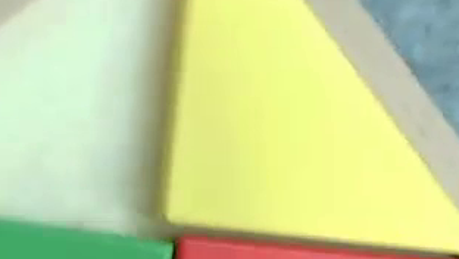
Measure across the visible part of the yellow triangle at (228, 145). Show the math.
True size ≈ 4.6 cm
Edge pixels: (160, 196), (346, 59)
Apparent size = √((346 − 160)² + (196 − 59)²) = 231 px
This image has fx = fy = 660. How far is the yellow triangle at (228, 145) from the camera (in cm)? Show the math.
Depth = focal length × true size / apparent size = 660 × 4.6 / 231 = 13.1 cm
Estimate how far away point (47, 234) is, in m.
0.12
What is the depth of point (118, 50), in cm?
12.7
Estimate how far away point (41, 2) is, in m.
0.12
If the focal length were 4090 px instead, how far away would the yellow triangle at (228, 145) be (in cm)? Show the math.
Depth = focal length × true size / apparent size = 4090 × 4.6 / 231 = 81.4 cm
